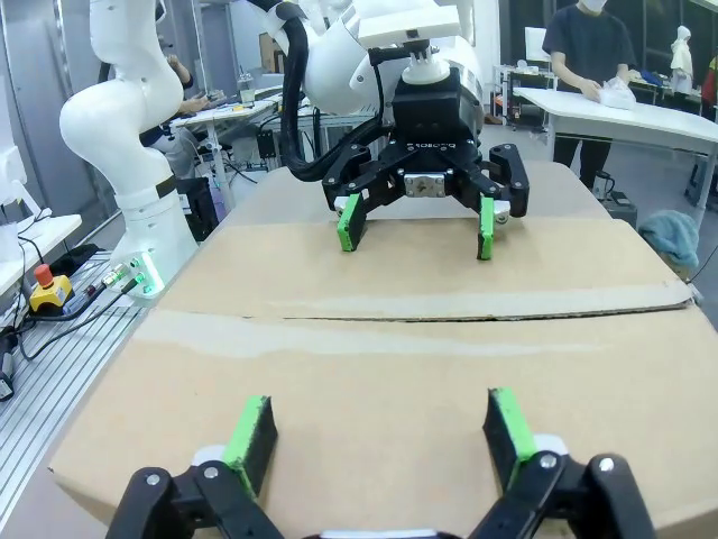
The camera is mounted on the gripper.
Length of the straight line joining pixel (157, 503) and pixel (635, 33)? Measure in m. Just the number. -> 7.313
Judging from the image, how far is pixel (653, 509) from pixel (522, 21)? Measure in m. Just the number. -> 5.788
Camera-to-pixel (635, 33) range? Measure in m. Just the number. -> 4.415
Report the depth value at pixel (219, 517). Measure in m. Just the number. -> 0.078
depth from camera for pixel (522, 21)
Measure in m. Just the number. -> 4.256
